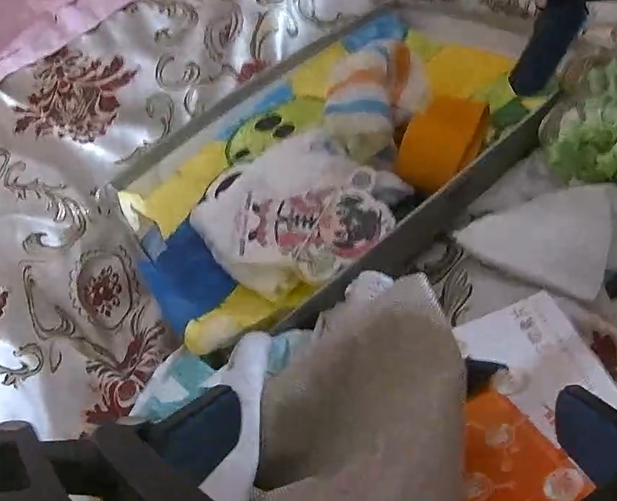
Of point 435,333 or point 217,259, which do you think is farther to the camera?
point 217,259

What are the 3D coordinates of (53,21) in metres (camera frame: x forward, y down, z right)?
(0.636, -0.308, -0.359)

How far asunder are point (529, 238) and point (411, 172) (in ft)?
0.32

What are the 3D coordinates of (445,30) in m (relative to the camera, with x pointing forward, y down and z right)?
(0.488, -0.217, 0.128)

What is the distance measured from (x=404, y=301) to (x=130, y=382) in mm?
180

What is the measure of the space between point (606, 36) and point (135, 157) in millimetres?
437

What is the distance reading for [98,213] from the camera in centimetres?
45.8

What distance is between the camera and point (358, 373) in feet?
0.62

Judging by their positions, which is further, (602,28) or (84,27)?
(84,27)

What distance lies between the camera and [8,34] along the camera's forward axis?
2.439 ft

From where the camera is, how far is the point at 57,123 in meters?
0.56

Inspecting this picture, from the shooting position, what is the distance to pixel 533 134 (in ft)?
1.09

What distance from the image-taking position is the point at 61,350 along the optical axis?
1.233 ft

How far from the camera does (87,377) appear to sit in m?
0.33

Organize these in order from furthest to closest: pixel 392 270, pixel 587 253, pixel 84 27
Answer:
pixel 84 27 → pixel 392 270 → pixel 587 253

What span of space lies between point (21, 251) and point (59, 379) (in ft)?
0.47

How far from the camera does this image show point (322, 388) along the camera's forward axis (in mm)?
194

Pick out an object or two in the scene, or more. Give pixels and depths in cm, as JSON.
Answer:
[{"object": "printed white cloth", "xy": [307, 220], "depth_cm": 32.6}, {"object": "striped sock", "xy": [364, 97], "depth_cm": 33.6}, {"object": "grey-rimmed tray", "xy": [466, 191], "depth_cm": 32.5}]
